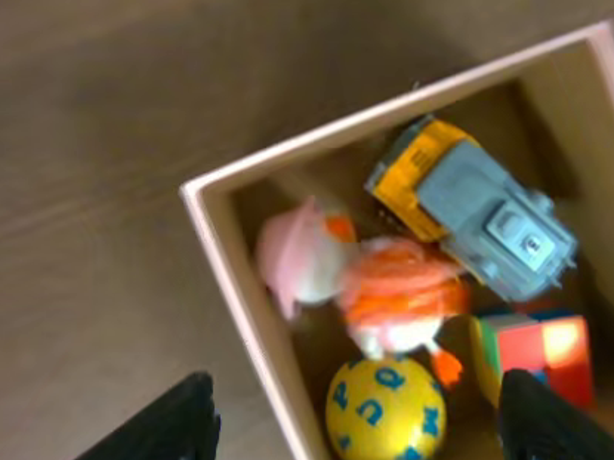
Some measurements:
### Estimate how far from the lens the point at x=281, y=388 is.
approx. 20.2 cm

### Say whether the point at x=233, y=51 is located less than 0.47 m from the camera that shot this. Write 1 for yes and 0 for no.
1

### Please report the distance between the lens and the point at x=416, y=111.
approx. 24.0 cm

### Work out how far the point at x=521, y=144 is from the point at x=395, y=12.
approx. 11.2 cm

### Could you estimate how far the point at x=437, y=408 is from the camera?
approx. 24.3 cm

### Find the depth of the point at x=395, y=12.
approx. 28.5 cm

